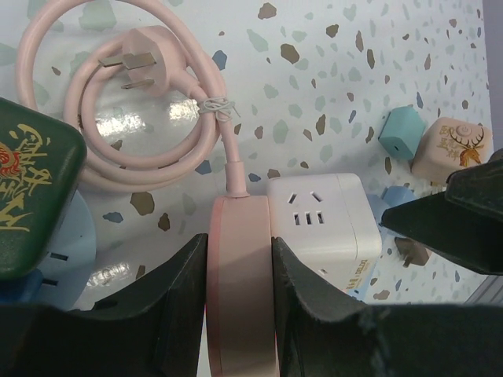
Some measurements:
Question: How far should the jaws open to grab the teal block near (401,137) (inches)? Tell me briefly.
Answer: The real width of the teal block near (401,137) is roughly 1.8 in.

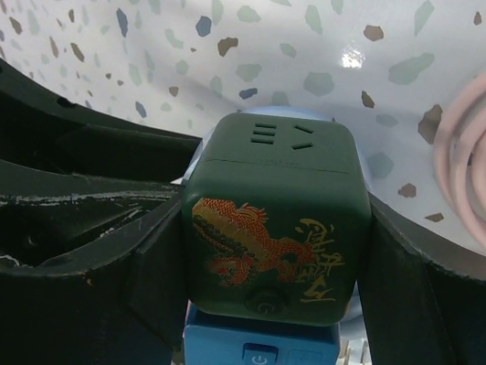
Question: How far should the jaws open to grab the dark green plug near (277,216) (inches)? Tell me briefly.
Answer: The real width of the dark green plug near (277,216) is roughly 2.1 in.

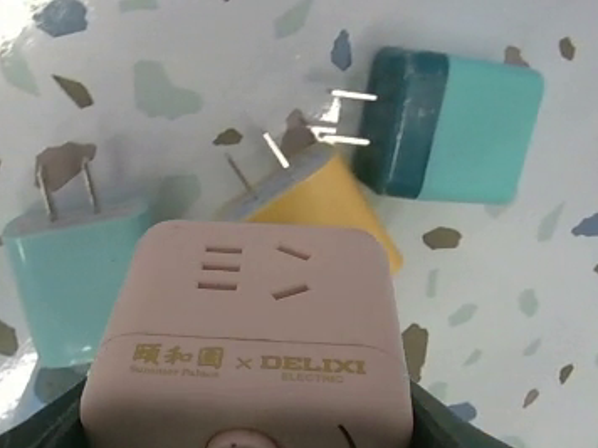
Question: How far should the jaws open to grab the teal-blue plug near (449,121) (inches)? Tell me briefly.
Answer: The real width of the teal-blue plug near (449,121) is roughly 1.9 in.

